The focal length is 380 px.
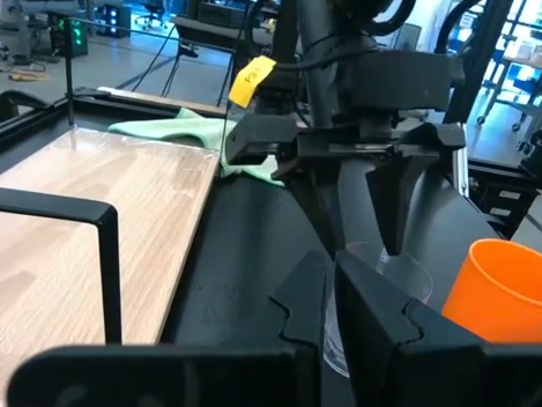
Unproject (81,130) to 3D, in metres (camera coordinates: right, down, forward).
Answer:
(-0.253, -0.098, 0.517)

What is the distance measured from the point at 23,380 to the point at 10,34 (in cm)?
464.6

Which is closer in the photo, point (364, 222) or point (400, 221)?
point (400, 221)

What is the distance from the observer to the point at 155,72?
3.74m

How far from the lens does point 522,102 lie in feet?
12.38

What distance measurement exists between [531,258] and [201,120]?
50.2cm

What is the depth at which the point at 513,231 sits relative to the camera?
77.4 cm

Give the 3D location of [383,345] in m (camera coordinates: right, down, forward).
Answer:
(0.019, 0.025, 0.063)

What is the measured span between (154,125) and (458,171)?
1.756 feet

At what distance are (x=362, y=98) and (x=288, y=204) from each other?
0.946 feet

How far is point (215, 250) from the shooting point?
395 millimetres

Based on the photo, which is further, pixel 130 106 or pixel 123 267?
pixel 130 106

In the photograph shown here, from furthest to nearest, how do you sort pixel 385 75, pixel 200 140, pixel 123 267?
pixel 200 140, pixel 123 267, pixel 385 75

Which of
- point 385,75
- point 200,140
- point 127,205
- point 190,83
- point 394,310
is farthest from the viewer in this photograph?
point 190,83

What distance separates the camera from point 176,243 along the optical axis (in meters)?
0.35

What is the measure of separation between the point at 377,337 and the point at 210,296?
0.937 ft

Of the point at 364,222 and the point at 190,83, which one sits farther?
the point at 190,83

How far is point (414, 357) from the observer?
0.168ft

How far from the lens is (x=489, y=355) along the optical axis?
3.4cm

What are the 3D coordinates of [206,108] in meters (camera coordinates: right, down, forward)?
(-0.134, -0.200, 0.797)

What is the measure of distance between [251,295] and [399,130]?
192mm

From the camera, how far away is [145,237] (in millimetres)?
346

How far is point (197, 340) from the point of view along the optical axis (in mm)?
292
